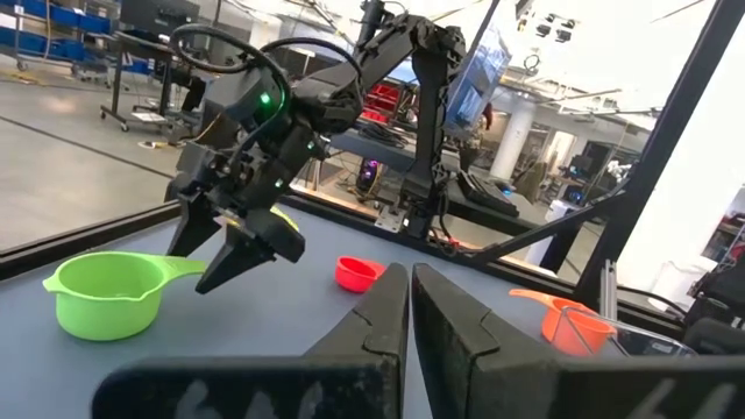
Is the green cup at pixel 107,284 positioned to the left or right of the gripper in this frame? Left, as far as I can tell.
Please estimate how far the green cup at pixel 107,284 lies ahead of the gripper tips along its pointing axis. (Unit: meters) It's 0.205 meters.
